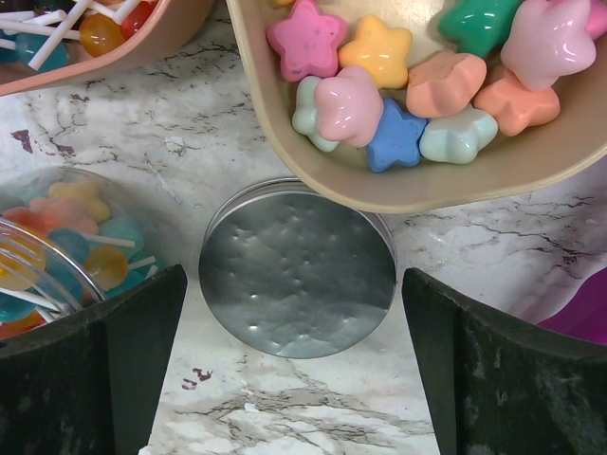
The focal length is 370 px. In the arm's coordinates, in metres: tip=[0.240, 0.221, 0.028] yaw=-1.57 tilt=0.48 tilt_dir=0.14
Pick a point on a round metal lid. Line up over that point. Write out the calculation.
Round metal lid: at (298, 267)
Where the gripper would land: (292, 274)
Gap right in the image ≈ 0.003 m
Gap up in the image ≈ 0.003 m
Image right, in the arm's axes = (cos(yaw), sin(yaw)) = (cos(-1.57), sin(-1.57)) = (0.001, -1.000)
Image up, in the arm's axes = (-sin(yaw), cos(yaw)) = (1.000, 0.001)
Move = gap right · image right + gap up · image up = 0.003 · (0.001, -1.000) + 0.003 · (1.000, 0.001) = (0.003, -0.003) m
New position = tip + move = (0.240, 0.221) + (0.003, -0.003) = (0.243, 0.218) m
Distance to move = √(0.003² + (-0.003)²) = 0.004 m
Already lined up (within 0.02 m)? 0.004 < 0.02, so yes
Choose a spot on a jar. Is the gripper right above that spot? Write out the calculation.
Jar: at (81, 244)
Where the gripper would land: (292, 274)
Gap right in the image ≈ -0.066 m
Gap up in the image ≈ 0.025 m
Image right, in the arm's axes = (cos(yaw), sin(yaw)) = (cos(-1.57), sin(-1.57)) = (0.001, -1.000)
Image up, in the arm's axes = (-sin(yaw), cos(yaw)) = (1.000, 0.001)
Move = gap right · image right + gap up · image up = -0.066 · (0.001, -1.000) + 0.025 · (1.000, 0.001) = (0.025, 0.066) m
New position = tip + move = (0.240, 0.221) + (0.025, 0.066) = (0.265, 0.287) m
Distance to move = √(0.025² + 0.066²) = 0.071 m
Lined up (within 0.02 m)? 0.071 ≥ 0.02, so no
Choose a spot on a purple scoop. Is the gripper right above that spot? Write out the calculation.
Purple scoop: at (582, 318)
Where the gripper would land: (292, 274)
Gap right in the image ≈ 0.109 m
Gap up in the image ≈ -0.008 m
Image right, in the arm's axes = (cos(yaw), sin(yaw)) = (cos(-1.57), sin(-1.57)) = (0.001, -1.000)
Image up, in the arm's axes = (-sin(yaw), cos(yaw)) = (1.000, 0.001)
Move = gap right · image right + gap up · image up = 0.109 · (0.001, -1.000) + (-0.008) · (1.000, 0.001) = (-0.008, -0.109) m
New position = tip + move = (0.240, 0.221) + (-0.008, -0.109) = (0.232, 0.112) m
Distance to move = √((-0.008)² + (-0.109)²) = 0.109 m
Lined up (within 0.02 m)? 0.109 ≥ 0.02, so no
